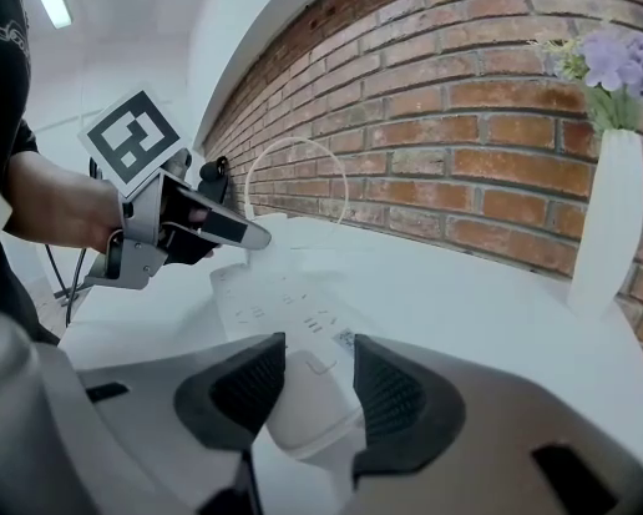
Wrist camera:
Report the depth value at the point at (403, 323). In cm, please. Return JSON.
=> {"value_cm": 17.9}
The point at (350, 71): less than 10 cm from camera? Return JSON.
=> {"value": false}
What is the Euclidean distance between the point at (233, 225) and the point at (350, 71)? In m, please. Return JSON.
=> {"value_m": 0.477}
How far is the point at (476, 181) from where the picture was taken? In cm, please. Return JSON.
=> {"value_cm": 24.7}
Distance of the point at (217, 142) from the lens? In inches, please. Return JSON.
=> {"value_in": 52.9}
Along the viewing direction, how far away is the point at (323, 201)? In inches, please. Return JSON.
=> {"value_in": 22.0}
